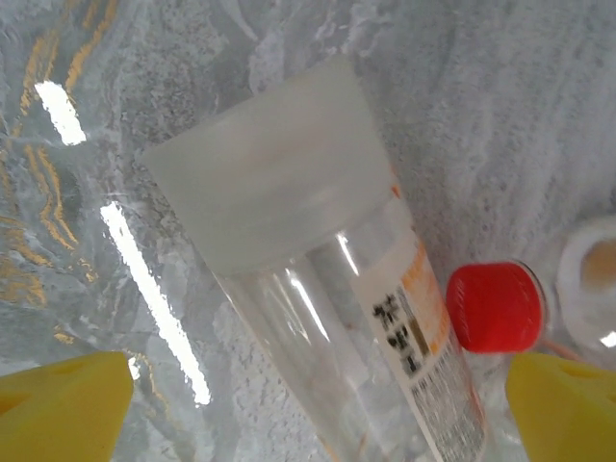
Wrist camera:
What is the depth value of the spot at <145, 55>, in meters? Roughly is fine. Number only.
0.11
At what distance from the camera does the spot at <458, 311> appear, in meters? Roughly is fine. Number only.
0.13
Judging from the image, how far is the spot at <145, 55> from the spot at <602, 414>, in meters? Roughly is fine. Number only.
0.14
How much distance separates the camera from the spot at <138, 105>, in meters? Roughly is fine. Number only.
0.12
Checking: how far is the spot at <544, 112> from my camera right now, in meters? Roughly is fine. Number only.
0.14
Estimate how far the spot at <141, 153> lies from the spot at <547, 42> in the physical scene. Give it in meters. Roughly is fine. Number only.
0.15
